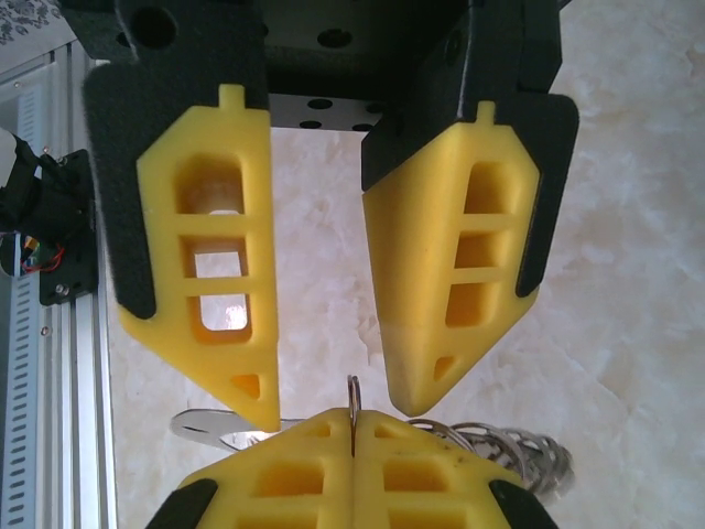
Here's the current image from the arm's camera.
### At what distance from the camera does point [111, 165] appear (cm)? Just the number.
6.4

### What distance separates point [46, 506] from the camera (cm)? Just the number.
41.7

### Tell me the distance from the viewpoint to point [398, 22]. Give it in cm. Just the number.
8.2

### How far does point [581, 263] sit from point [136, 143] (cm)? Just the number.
38.3

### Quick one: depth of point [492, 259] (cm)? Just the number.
8.9

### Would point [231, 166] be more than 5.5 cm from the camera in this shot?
yes

